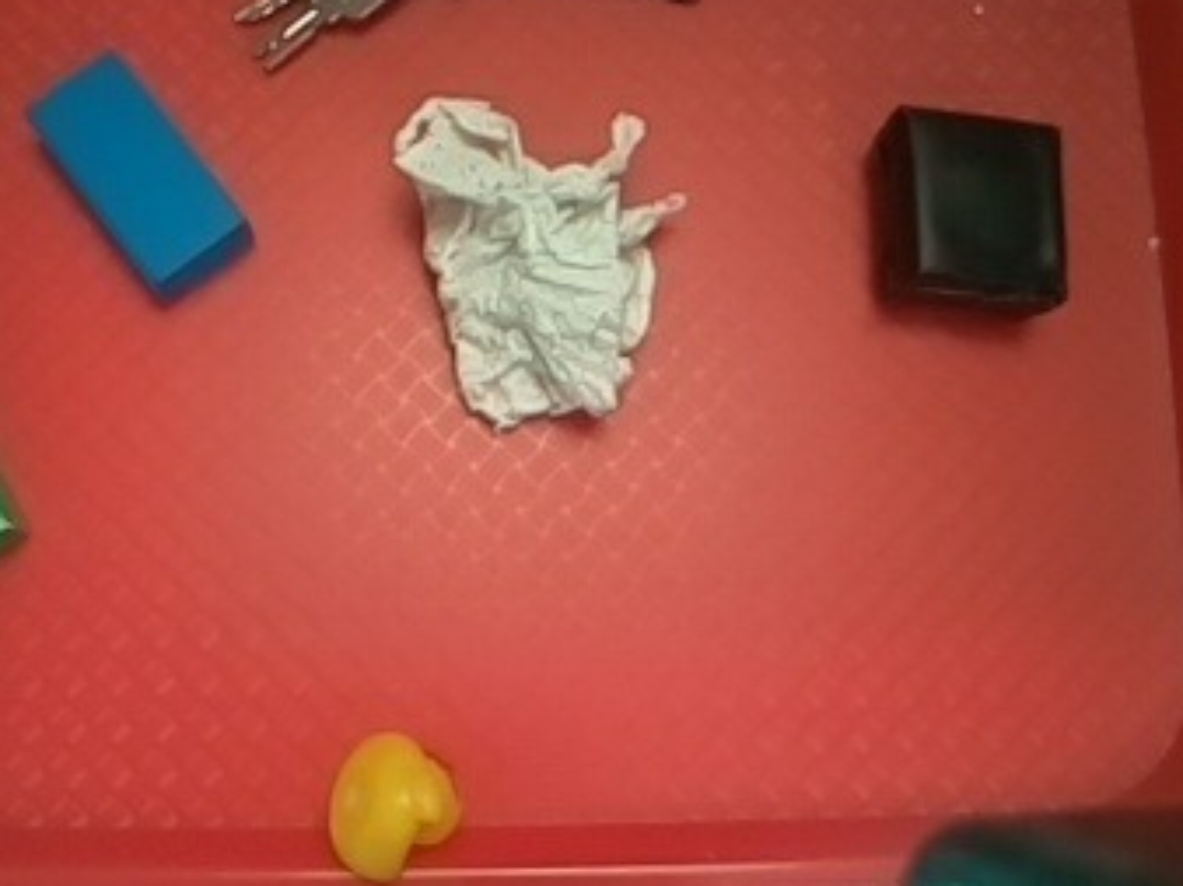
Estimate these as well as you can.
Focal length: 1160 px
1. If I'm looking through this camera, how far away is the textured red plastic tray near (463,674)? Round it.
29 cm
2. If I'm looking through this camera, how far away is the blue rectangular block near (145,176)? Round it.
28 cm
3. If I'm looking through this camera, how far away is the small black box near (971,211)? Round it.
27 cm
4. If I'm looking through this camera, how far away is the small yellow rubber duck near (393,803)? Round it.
26 cm
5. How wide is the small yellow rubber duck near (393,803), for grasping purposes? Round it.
3 cm
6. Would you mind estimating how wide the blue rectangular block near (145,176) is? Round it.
3 cm
